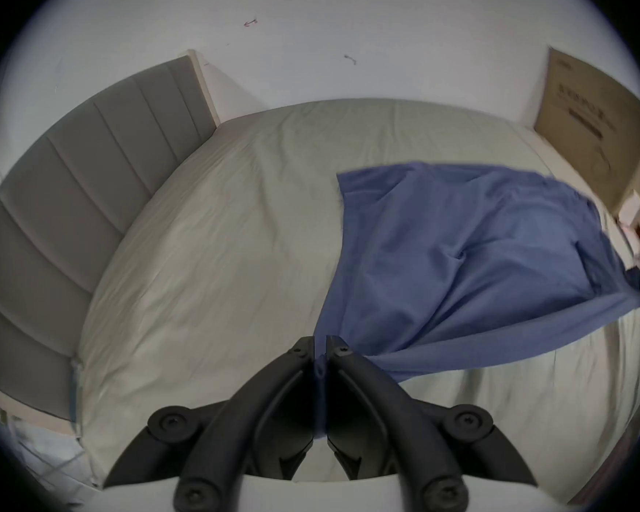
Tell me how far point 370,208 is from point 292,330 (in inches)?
7.16

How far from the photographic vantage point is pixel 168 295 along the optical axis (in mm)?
239

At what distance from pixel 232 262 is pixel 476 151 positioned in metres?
0.544

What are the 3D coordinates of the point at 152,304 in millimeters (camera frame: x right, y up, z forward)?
(-244, -72, 234)

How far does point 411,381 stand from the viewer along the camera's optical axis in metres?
0.152

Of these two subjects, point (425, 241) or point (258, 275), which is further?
point (258, 275)

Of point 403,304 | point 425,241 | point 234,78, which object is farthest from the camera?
point 234,78

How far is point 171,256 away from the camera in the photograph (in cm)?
28.2

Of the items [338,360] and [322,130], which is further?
[322,130]

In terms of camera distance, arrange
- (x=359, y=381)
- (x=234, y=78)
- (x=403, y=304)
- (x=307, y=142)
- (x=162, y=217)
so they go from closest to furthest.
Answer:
(x=359, y=381), (x=403, y=304), (x=162, y=217), (x=307, y=142), (x=234, y=78)

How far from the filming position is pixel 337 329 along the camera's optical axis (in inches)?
7.28

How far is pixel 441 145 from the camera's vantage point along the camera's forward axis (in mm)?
369

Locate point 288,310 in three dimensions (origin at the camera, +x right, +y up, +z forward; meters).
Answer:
(-0.033, -0.057, 0.209)

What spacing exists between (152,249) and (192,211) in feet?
0.343

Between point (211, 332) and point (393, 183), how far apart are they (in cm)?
31.1

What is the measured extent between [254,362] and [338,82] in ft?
2.888

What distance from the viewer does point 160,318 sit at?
0.724 feet

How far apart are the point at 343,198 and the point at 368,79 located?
0.660m

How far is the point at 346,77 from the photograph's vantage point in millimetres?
584

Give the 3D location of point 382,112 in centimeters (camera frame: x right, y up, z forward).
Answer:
(19.0, 43.0, 51.1)

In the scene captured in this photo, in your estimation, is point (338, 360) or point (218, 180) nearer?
point (338, 360)

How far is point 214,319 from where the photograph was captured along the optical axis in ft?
0.699

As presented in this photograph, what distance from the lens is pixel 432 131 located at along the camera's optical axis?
0.413m
